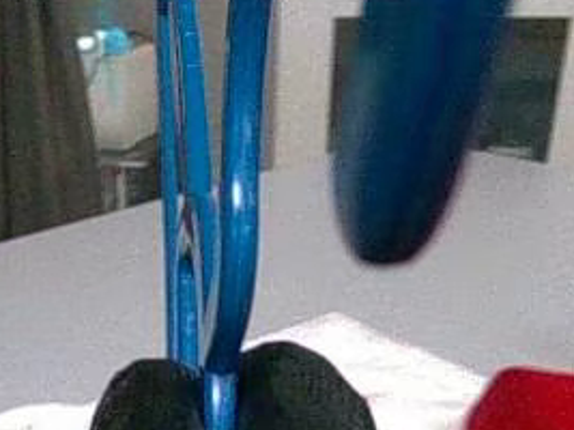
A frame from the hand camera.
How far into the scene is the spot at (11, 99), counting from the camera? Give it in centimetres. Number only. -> 140.5
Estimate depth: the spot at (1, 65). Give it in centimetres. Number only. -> 139.2
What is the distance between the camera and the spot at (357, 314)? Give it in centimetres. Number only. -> 48.2
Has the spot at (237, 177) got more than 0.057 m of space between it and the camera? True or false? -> True
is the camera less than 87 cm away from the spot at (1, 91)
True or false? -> False
